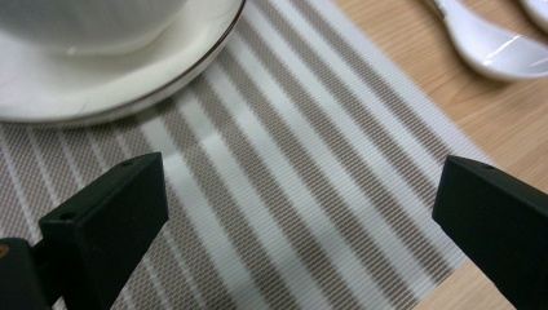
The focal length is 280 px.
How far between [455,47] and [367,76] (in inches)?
2.38

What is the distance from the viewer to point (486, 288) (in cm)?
12.7

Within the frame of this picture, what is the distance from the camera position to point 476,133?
159mm

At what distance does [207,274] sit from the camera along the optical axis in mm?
125

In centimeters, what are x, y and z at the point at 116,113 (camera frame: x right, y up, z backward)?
(-7.2, 1.9, -12.8)

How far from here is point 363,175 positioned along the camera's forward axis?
0.480 ft

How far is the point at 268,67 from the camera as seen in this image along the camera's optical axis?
0.563ft

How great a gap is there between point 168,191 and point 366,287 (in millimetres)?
103

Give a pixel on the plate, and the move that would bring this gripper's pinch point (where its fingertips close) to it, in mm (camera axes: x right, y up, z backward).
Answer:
(129, 83), offset (-91, 48, -44)

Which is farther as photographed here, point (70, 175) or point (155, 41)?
point (155, 41)

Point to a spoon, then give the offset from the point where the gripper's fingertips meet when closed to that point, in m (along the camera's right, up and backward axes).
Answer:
(491,44), offset (0.125, 0.076, -0.058)

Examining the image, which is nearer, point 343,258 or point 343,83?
point 343,258

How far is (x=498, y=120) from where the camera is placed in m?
0.16

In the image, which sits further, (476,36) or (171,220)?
(476,36)

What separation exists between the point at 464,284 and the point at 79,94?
0.22 meters

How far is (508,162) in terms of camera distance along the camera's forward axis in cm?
15.3

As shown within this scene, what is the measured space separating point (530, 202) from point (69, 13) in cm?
15.9

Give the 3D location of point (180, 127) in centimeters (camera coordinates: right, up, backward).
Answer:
(-5.1, 1.5, -15.3)

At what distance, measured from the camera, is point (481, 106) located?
0.17 m
